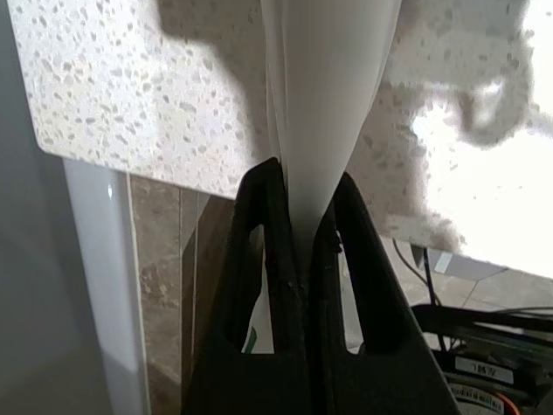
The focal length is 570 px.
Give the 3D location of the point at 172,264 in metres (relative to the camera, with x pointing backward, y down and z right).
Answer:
(-0.705, 0.071, -0.131)

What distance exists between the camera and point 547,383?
40.8cm

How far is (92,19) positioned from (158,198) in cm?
42.9

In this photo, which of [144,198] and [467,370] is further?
[144,198]

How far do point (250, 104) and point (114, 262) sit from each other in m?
0.517

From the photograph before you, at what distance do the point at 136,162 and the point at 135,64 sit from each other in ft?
0.173

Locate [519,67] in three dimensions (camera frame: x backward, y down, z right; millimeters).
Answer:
(-191, -46, 80)

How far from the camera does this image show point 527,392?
41.5 centimetres

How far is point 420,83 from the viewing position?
202 mm

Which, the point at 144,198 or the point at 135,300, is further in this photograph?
the point at 135,300

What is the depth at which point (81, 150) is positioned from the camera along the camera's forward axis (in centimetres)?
26.1

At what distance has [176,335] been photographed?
0.804m

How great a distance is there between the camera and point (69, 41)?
0.221 metres

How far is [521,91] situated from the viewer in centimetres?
19.6

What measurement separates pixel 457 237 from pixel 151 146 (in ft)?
0.453

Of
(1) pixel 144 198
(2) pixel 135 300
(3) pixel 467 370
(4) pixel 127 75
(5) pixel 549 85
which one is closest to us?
(5) pixel 549 85

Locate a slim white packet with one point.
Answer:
[330, 16]

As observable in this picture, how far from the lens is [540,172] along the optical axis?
216 millimetres
